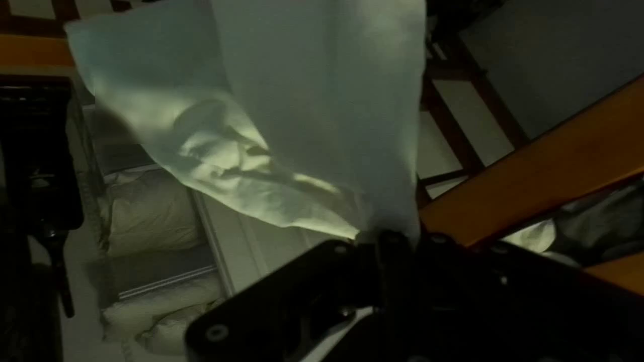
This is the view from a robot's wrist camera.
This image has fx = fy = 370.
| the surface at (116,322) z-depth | 1.51 metres. |
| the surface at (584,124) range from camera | 0.46 metres. |
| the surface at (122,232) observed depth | 1.66 metres. |
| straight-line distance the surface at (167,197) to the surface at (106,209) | 0.25 metres. |
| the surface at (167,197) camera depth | 1.73 metres. |
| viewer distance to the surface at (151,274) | 1.70 metres. |
